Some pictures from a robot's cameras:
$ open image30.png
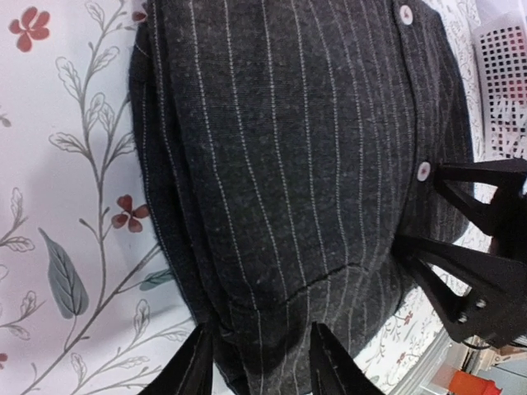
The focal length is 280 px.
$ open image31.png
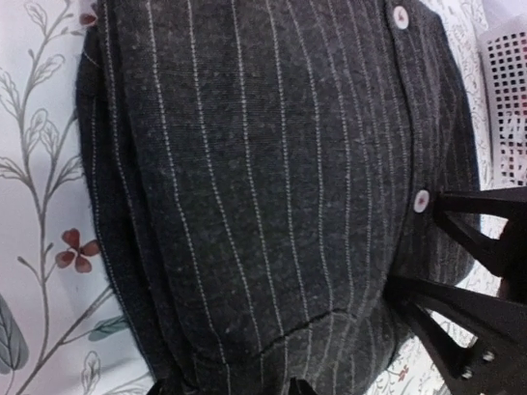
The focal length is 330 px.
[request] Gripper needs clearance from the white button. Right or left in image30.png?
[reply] Left
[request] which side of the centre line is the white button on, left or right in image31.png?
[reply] Right
